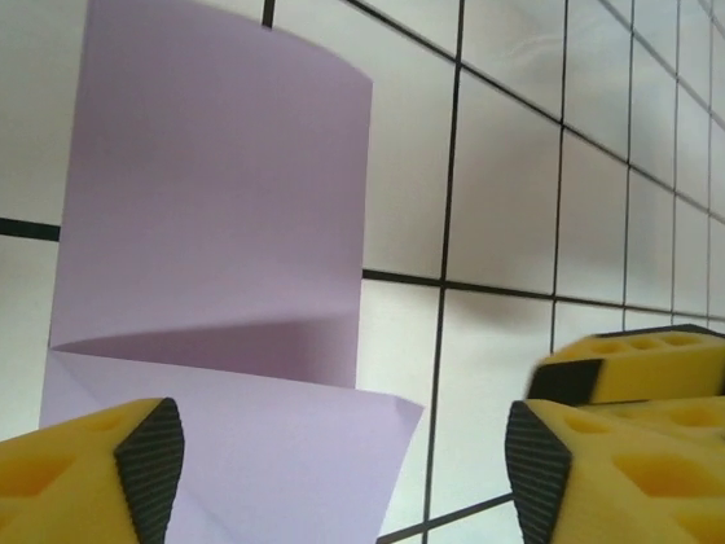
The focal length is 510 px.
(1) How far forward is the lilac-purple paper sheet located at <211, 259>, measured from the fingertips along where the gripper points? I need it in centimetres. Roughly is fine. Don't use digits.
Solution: Six centimetres.
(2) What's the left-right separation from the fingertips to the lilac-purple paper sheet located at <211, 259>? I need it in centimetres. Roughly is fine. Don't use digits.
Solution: Left: four centimetres.
